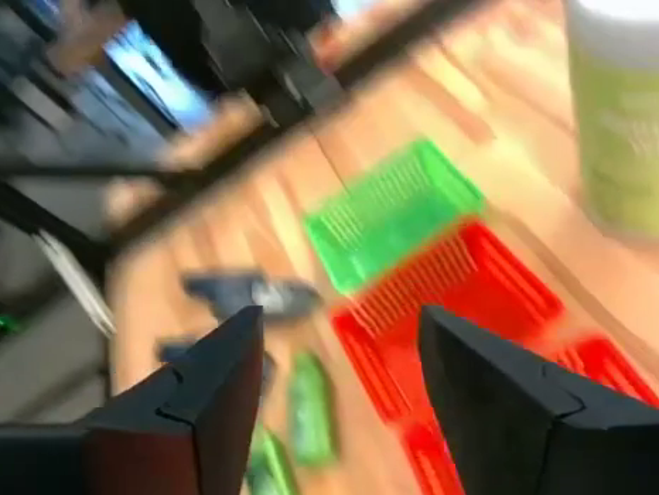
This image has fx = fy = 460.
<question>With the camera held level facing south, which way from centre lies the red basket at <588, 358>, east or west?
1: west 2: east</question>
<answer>1</answer>
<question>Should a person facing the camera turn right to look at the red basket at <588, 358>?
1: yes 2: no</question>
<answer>2</answer>
